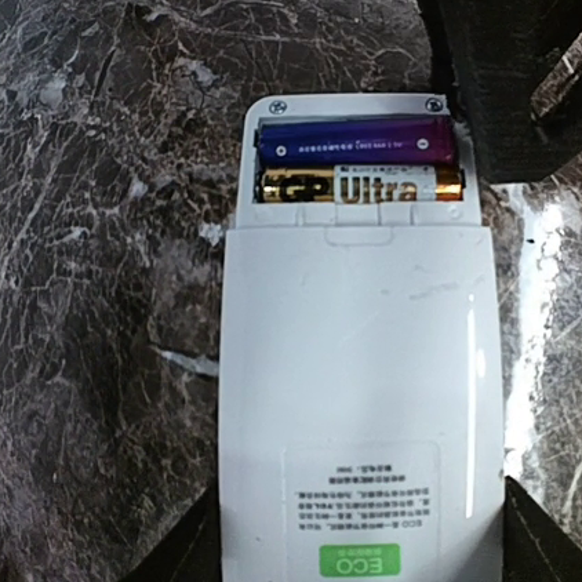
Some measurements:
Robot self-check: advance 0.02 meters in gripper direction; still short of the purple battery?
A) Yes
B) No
A)
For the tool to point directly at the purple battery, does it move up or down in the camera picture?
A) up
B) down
A)
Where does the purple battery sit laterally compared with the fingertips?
0.005 meters to the right
